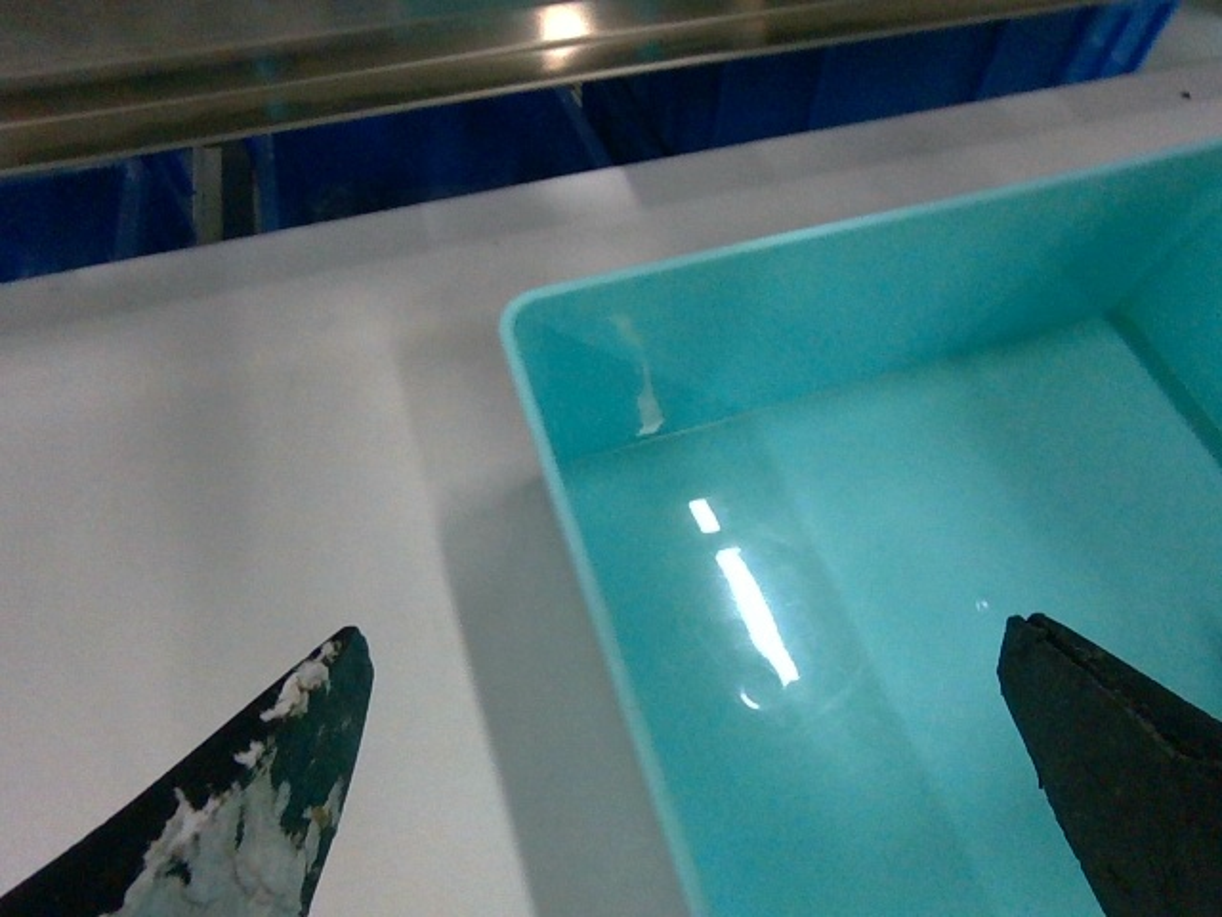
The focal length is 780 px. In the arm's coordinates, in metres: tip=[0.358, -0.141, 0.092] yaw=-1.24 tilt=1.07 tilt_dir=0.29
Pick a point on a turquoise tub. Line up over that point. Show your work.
Turquoise tub: at (841, 631)
Where the gripper would land: (613, 821)
Gap right in the image ≈ 0.086 m
Gap up in the image ≈ 0.065 m
Image right, in the arm's axes = (cos(yaw), sin(yaw)) = (cos(-1.24), sin(-1.24)) = (0.325, -0.946)
Image up, in the arm's axes = (-sin(yaw), cos(yaw)) = (0.946, 0.325)
Move = gap right · image right + gap up · image up = 0.086 · (0.325, -0.946) + 0.065 · (0.946, 0.325) = (0.089, -0.060) m
Goal = tip + move = (0.358, -0.141) + (0.089, -0.060) = (0.447, -0.201) m
Length of the move = √(0.089² + (-0.060)²) = 0.107 m
Lined up to begin with (within 0.02 m)? 0.107 ≥ 0.02, so no
